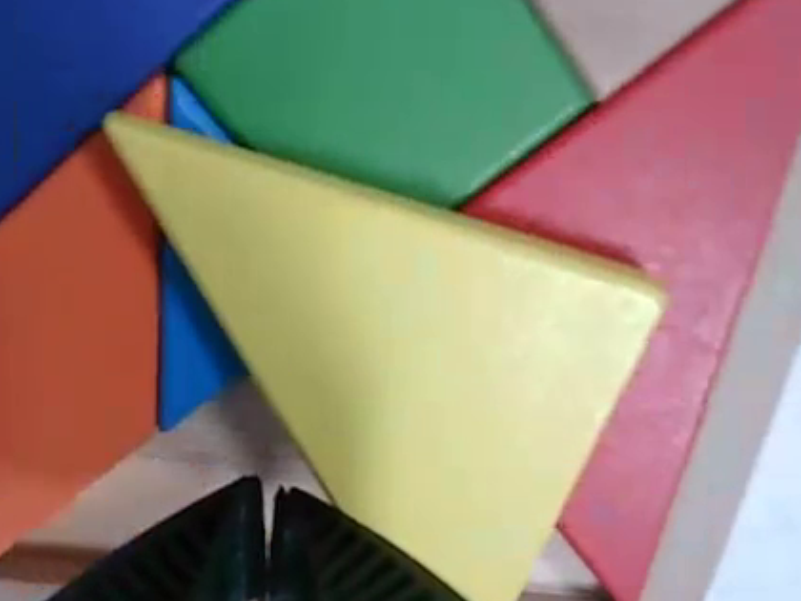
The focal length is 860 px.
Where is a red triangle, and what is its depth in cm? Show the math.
Position in the image: (666, 176)
Endpoints: (505, 178), (753, 266)
Apparent span = √((753 - 505)² + (266 - 178)²) = 263 px
Real span ≈ 3.5 cm
Distance from the camera = focal length × real span / apparent span = 860 × 3.5 / 263 = 11.4 cm
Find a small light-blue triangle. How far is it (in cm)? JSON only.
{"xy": [201, 365], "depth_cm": 11.8}
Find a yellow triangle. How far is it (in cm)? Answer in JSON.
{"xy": [443, 357], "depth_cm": 10.7}
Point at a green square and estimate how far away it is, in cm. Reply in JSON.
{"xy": [388, 62], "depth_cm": 10.0}
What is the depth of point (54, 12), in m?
0.10
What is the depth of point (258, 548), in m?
0.12
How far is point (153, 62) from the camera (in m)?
0.10
